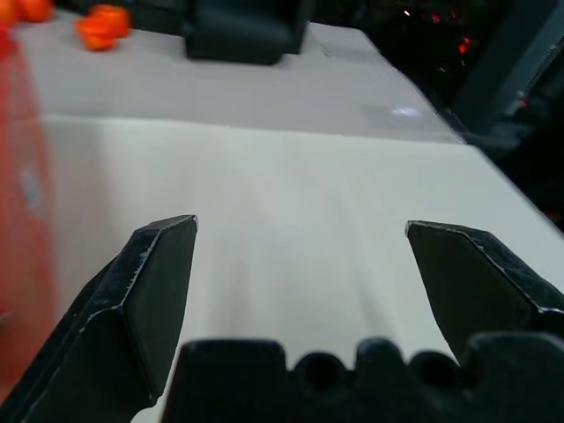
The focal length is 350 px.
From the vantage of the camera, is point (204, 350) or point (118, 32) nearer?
point (204, 350)

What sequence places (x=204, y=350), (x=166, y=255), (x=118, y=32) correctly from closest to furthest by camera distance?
(x=204, y=350) → (x=166, y=255) → (x=118, y=32)

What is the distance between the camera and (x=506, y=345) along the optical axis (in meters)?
0.050

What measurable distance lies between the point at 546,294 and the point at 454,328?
0.075 feet

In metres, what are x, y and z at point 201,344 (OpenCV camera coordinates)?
(-0.012, 0.020, 0.053)

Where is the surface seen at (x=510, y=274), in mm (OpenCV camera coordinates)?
(44, 12, 65)

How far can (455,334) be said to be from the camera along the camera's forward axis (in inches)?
3.06

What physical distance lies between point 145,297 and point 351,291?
156 millimetres

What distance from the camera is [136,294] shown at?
2.40 inches

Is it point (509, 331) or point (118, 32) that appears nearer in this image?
point (509, 331)

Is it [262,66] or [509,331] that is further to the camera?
[262,66]

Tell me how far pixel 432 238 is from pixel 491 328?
0.092 feet

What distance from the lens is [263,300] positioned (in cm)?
18.9

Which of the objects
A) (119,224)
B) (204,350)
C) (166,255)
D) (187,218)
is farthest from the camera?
(119,224)

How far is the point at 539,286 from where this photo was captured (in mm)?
62

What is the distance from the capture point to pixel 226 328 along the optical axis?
173 mm

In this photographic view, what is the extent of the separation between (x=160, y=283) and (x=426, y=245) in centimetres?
6.8

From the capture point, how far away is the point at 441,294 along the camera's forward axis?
0.084m

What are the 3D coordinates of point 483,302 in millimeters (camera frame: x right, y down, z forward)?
(41, 18, 69)

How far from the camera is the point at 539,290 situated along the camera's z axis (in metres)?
0.061

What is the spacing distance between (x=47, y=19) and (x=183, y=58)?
158 millimetres

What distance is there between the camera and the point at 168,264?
76 mm
